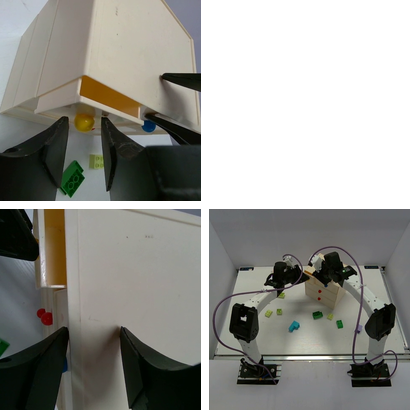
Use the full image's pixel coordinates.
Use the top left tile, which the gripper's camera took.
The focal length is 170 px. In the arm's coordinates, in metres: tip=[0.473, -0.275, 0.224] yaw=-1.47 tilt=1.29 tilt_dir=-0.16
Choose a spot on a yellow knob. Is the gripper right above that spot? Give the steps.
Yellow knob: at (84, 121)
Where the gripper would land: (81, 120)
Gap right in the picture ≈ 0.004 m
Gap up in the picture ≈ 0.000 m
Picture right, in the arm's axes = (cos(yaw), sin(yaw)) = (cos(-1.47), sin(-1.47)) = (0.101, -0.995)
Picture up, in the arm's axes = (-sin(yaw), cos(yaw)) = (0.995, 0.101)
Move = gap right · picture right + gap up · picture up = 0.004 · (0.101, -0.995) + 0.000 · (0.995, 0.101) = (0.000, -0.004) m
New position = tip + move = (0.473, -0.275) + (0.000, -0.004) = (0.473, -0.279) m
Length of the move = √(0.000² + (-0.004)²) = 0.004 m
Lined up (within 0.02 m)? 0.004 < 0.02, so yes
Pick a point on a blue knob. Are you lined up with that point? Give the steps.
Blue knob: at (148, 126)
Where the gripper would land: (81, 120)
Gap right in the picture ≈ 0.111 m
Gap up in the picture ≈ 0.006 m (measured parallel to the ground, though from here the point appears below the landing spot)
Picture right, in the arm's axes = (cos(yaw), sin(yaw)) = (cos(-1.47), sin(-1.47)) = (0.101, -0.995)
Picture up, in the arm's axes = (-sin(yaw), cos(yaw)) = (0.995, 0.101)
Move = gap right · picture right + gap up · picture up = 0.111 · (0.101, -0.995) + 0.006 · (0.995, 0.101) = (0.017, -0.110) m
New position = tip + move = (0.473, -0.275) + (0.017, -0.110) = (0.490, -0.385) m
Length of the move = √(0.017² + (-0.110)²) = 0.111 m
Lined up (within 0.02 m)? 0.111 ≥ 0.02, so no
